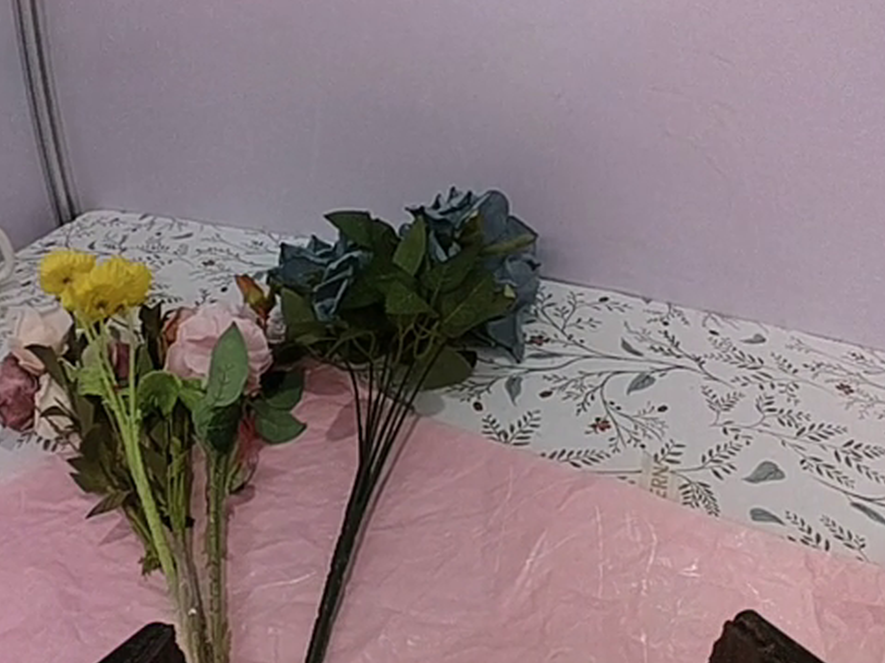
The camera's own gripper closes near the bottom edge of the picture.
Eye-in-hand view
how far do I still have to push forward to be even with the green leaf at pixel <228, 361>
Measure in cm. Tell me briefly.
The green leaf at pixel <228, 361>: 26.7 cm.
Quick one: lateral offset from the jaws to the green leaf at pixel <228, 361>, in cm? Tell me briefly.
13.1 cm left, roughly.
